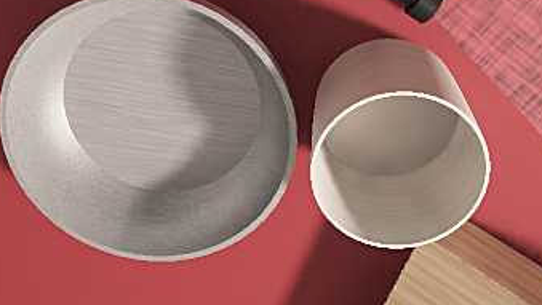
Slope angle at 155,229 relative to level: 67°
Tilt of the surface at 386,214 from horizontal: 89°
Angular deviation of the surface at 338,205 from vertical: 0°
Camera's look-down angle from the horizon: 63°
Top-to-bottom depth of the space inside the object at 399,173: 43 mm
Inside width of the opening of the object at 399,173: 51 mm
